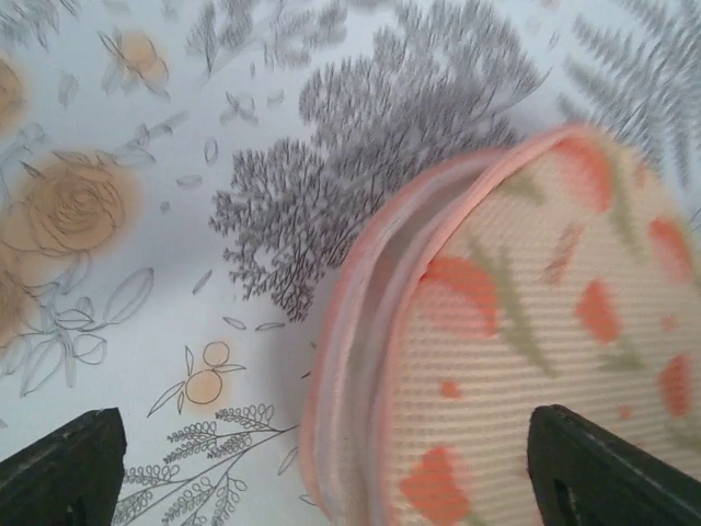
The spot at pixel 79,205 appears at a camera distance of 5.3 inches.
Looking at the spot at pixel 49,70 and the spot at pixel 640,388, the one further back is the spot at pixel 640,388.
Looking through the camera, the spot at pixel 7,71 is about 5.0 inches away.
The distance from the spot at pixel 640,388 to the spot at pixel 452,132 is 4.4 inches.
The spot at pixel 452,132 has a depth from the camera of 7.4 inches.
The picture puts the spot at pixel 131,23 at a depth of 5.6 inches.
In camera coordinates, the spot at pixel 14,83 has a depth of 5.0 inches.
